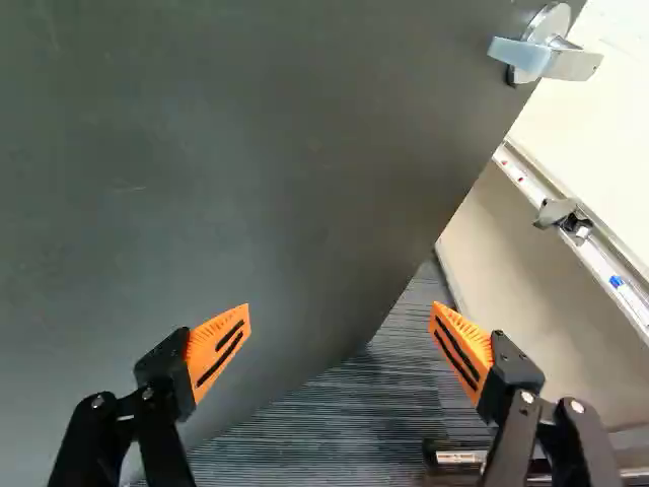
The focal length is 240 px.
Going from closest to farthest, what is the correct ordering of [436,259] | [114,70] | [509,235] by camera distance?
1. [114,70]
2. [509,235]
3. [436,259]

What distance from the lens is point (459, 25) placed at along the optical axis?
19.6cm

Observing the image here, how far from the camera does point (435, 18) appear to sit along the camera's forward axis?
18.1 cm

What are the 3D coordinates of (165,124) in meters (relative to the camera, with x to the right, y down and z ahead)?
(-0.097, -0.075, 0.138)

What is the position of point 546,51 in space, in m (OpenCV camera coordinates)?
(0.180, -0.172, 0.198)

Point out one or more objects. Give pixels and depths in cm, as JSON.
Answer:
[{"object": "whiteboard tray", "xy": [608, 269], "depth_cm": 54.4}, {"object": "handle", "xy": [558, 60], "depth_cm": 20.4}]

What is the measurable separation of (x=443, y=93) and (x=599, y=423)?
27.3cm

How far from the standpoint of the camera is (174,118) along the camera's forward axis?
0.14 metres

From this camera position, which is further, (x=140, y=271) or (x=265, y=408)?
(x=265, y=408)

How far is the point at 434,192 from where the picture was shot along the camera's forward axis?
15.22 inches

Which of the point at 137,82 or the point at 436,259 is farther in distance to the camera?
the point at 436,259

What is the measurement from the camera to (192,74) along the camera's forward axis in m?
0.13

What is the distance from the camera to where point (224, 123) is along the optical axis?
155 millimetres

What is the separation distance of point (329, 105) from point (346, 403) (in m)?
0.96

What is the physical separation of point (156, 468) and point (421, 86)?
0.30 meters

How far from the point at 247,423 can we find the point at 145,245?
2.743 ft

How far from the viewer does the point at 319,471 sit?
0.74 metres

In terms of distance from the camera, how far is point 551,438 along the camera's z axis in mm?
103
